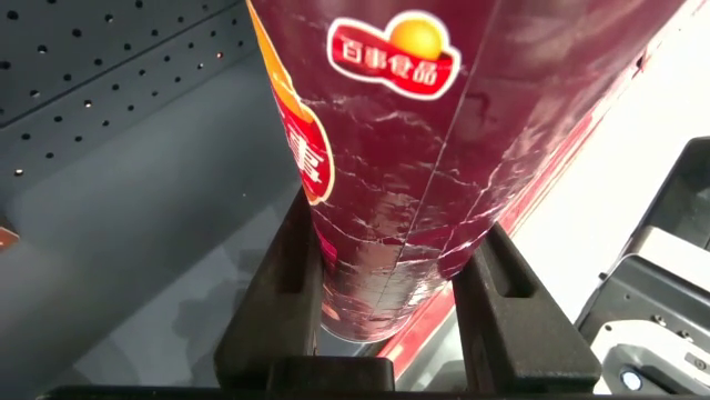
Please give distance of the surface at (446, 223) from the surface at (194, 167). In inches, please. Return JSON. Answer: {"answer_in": 12.0}
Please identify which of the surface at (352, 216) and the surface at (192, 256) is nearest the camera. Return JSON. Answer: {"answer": "surface at (352, 216)"}
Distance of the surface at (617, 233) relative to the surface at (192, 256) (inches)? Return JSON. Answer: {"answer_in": 19.6}
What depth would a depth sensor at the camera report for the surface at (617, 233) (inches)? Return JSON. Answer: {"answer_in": 18.4}
